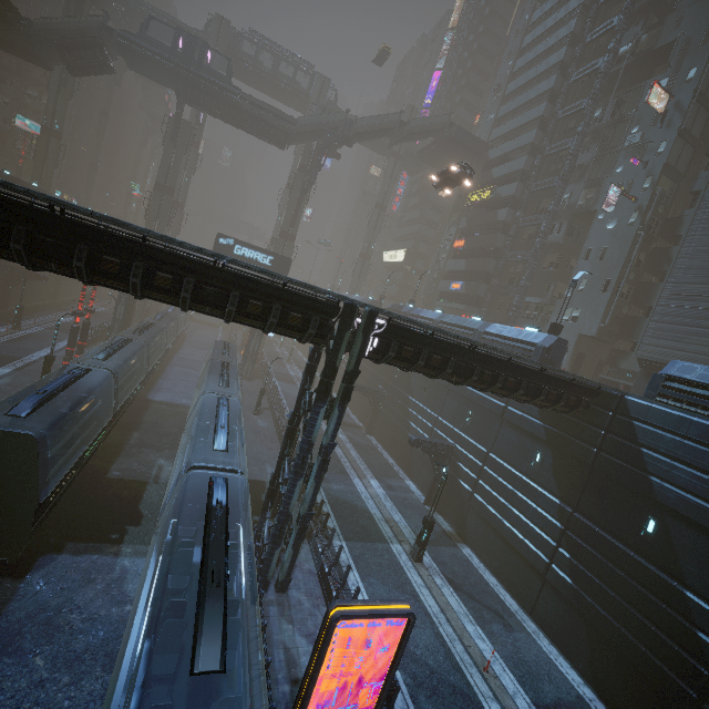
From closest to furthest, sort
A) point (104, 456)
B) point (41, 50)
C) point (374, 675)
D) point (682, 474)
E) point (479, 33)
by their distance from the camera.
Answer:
1. point (374, 675)
2. point (682, 474)
3. point (104, 456)
4. point (41, 50)
5. point (479, 33)

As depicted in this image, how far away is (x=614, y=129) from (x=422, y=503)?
131 ft

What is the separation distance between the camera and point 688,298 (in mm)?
24344

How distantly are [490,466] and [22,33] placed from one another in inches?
2137

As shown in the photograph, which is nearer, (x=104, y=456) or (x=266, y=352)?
(x=104, y=456)

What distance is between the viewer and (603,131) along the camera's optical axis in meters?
35.8

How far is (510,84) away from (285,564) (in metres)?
59.8

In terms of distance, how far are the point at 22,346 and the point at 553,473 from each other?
4173 centimetres

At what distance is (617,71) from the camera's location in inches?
1428

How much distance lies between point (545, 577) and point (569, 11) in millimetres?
56644

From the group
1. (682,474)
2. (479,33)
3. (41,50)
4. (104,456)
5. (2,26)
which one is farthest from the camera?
(479,33)

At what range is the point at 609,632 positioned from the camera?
1448 centimetres

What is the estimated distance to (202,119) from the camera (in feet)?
167

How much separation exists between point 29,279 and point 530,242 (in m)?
56.4

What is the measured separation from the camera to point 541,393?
16094mm

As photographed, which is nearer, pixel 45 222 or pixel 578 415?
pixel 45 222

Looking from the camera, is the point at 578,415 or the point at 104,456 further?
the point at 104,456

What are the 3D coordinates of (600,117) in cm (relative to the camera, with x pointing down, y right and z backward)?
(-2435, 2538, -3650)

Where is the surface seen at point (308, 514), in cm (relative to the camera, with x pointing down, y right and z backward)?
(633, -182, -1402)

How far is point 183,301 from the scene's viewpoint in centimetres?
1073

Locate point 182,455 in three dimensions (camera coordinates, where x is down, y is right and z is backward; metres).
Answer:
(5.11, -8.69, -17.88)

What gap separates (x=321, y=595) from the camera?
49.2 ft

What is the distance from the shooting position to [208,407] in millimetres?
20125
